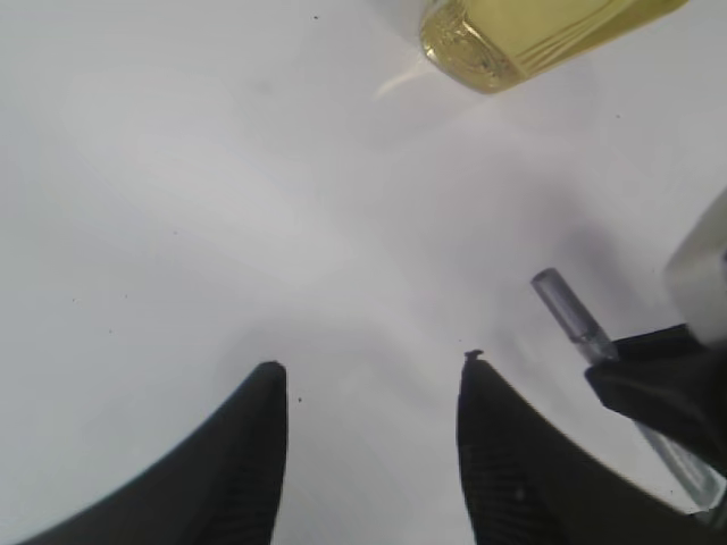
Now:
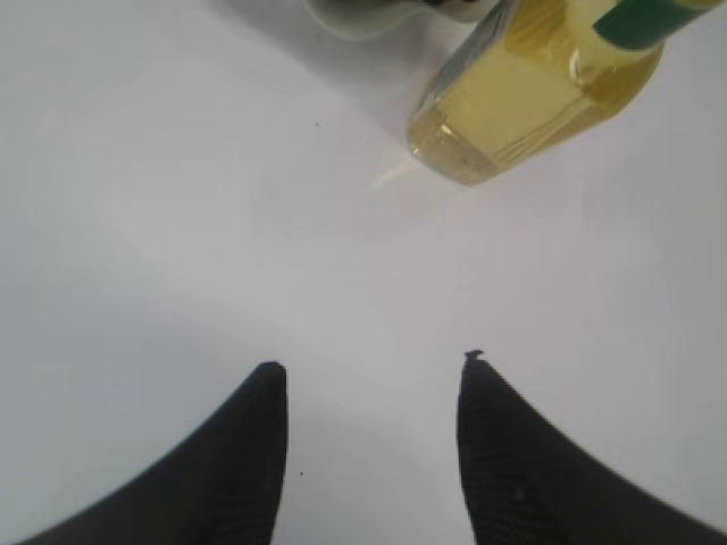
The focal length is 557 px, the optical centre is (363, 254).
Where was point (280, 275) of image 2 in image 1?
[276, 191]
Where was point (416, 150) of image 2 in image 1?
[430, 51]
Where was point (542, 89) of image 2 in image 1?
out of view
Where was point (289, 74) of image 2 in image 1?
out of view
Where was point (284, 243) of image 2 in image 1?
[280, 156]
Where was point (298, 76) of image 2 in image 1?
out of view
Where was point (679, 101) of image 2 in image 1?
out of view
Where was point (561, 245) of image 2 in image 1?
[584, 163]
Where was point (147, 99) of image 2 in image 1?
out of view
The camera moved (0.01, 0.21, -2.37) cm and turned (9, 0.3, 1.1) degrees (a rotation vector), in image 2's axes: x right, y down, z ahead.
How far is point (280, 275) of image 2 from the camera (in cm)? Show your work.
In image 1: (276, 191)
Lens distortion: small
With the camera's turn undone = (276, 191) rotated by (-9, -0.3, -1.1) degrees = (273, 280)
Disparity in x = 273 - 280 = -7 px, too small to triangulate
Estimated depth ≈ 29.5 cm
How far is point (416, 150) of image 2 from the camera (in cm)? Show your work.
In image 1: (430, 51)
Lens distortion: small
With the camera's turn undone = (430, 51) rotated by (-9, -0.3, -1.1) degrees = (421, 144)
Disparity in y = 144 - 150 = -6 px, too small to triangulate
Estimated depth ≈ 32.0 cm
